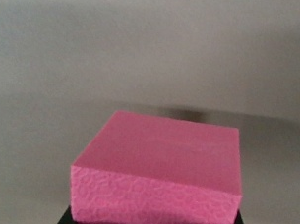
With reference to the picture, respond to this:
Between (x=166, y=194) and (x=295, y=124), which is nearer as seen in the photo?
(x=166, y=194)

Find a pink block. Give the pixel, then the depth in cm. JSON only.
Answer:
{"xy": [155, 198], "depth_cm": 13.3}

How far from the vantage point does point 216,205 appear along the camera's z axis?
13.0cm

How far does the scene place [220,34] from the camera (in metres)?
0.204

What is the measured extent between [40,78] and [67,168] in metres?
0.059

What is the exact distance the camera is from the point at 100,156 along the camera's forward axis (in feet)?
0.463

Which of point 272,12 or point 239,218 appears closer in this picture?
point 239,218

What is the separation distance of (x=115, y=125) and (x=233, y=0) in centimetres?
9.2

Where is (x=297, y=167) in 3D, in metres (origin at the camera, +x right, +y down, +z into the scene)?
(0.089, 0.033, 0.224)

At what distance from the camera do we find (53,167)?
246 mm

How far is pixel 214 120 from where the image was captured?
0.221 m

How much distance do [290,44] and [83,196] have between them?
135 mm

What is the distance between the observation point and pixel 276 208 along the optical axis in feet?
0.773

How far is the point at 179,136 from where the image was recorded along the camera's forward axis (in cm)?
16.3

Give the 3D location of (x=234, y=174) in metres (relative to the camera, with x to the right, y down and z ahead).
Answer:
(0.031, 0.023, 0.139)

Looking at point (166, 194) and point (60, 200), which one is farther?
point (60, 200)

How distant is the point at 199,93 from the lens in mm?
217

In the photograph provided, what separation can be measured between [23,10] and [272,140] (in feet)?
0.522
